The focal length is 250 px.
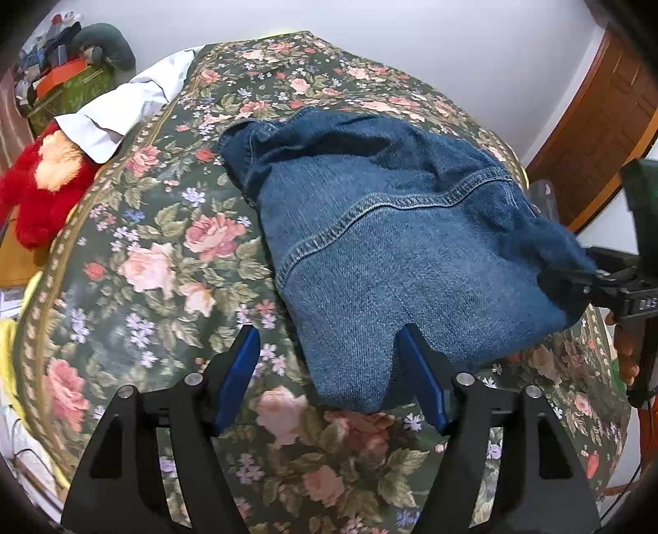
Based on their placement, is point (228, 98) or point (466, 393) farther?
point (228, 98)

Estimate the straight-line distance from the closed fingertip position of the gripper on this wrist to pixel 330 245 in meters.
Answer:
0.053

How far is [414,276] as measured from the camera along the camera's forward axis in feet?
0.420

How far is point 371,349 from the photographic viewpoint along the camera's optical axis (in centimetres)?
12.1

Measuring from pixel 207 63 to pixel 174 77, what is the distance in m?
0.081

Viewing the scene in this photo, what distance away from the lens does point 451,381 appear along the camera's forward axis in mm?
70

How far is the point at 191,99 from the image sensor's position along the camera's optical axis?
32.5 centimetres

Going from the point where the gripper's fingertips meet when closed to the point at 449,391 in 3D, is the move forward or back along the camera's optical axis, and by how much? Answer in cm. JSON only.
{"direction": "back", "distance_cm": 6.4}

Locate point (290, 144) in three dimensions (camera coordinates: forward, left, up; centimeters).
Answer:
(21.1, 3.7, 10.9)

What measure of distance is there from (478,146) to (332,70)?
36.5 cm

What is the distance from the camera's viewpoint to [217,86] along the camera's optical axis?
1.133 feet

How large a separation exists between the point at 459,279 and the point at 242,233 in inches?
8.24

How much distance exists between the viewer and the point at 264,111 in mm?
319

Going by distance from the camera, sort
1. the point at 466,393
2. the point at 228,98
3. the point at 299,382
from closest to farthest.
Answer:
1. the point at 466,393
2. the point at 299,382
3. the point at 228,98

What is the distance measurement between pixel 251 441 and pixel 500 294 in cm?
20.3

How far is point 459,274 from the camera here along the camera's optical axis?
0.123m

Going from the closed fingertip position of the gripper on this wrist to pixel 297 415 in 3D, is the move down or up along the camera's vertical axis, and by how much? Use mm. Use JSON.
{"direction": "down", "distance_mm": 84}

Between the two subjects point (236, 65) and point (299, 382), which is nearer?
point (299, 382)

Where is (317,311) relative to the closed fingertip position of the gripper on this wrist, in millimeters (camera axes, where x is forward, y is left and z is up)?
(16, 7, 7)

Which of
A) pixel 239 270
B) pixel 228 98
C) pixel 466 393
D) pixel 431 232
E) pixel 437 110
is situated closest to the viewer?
pixel 466 393

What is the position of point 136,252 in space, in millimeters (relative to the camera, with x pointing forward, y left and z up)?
(183, 180, 11)

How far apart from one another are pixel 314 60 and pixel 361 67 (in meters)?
0.134

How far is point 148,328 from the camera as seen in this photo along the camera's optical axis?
0.158 meters

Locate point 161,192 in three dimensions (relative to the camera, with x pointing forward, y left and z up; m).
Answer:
(0.229, 0.189, 0.080)

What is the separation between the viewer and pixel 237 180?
10.80 inches

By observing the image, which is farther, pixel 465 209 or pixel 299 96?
pixel 299 96

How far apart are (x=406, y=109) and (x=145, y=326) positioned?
44.0 centimetres
